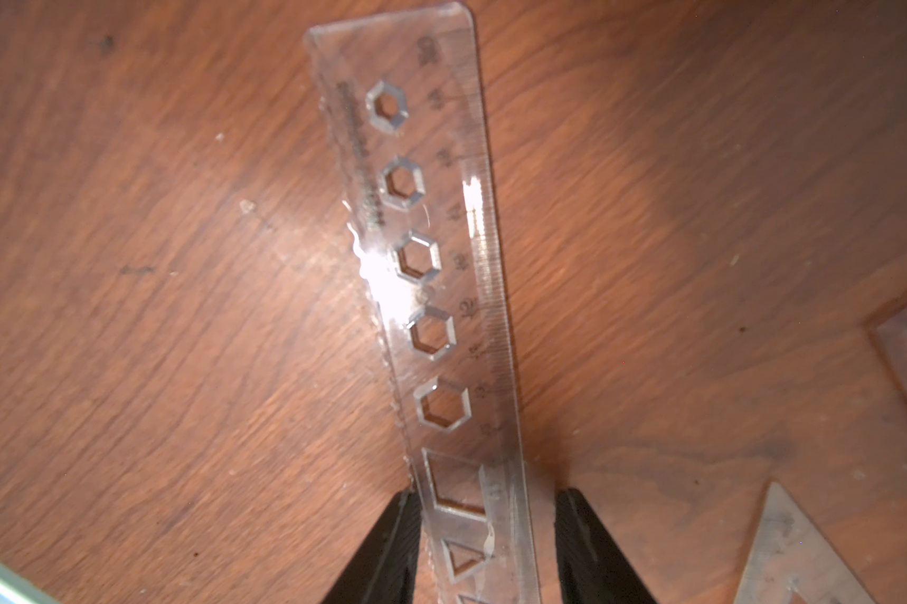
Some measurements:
tell me up or down in the wrist image to point at the stencil ruler at (476, 246)
up
In the direction the fingers point, how far is the stencil ruler at (476, 246) ahead of the jaws in millimetres? Leave out the unit.
15
What's the sideways correction so the jaws line up with the stencil ruler at (476, 246) in millimetres? Leave out the unit. Count right as positive.
-5
